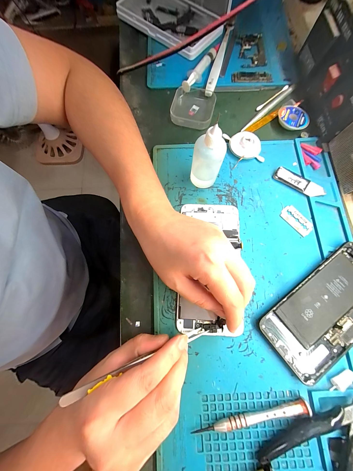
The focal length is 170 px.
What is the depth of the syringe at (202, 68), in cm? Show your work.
Opposite edges: (219, 45), (182, 90)
Real size across the line of sight: about 9.3 cm
Size in pixels = sqrt((219 - 182)^2 + (90 - 45)^2) = 58 px
Depth = focal length * real size / size in pixels = 170 * 9.3 / 58 = 27.3 cm
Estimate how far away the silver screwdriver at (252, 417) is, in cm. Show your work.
Opposite edges: (192, 431), (311, 408)
Real size across the line of sight: about 11.9 cm
Size in pixels = sqrt((311 - 192)^2 + (431 - 408)^2) = 121 px
Depth = focal length * real size / size in pixels = 170 * 11.9 / 121 = 16.7 cm
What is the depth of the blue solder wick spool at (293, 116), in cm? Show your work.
Opposite edges: (278, 117), (309, 118)
Real size across the line of sight: about 4.6 cm
Size in pixels = sqrt((309 - 278)^2 + (118 - 117)^2) = 31 px
Depth = focal length * real size / size in pixels = 170 * 4.6 / 31 = 25.2 cm
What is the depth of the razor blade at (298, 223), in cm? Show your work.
Opposite edges: (283, 208), (310, 233)
Real size across the line of sight: about 4.7 cm
Size in pixels = sqrt((310 - 283)^2 + (233 - 208)^2) = 37 px
Depth = focal length * real size / size in pixels = 170 * 4.7 / 37 = 21.6 cm
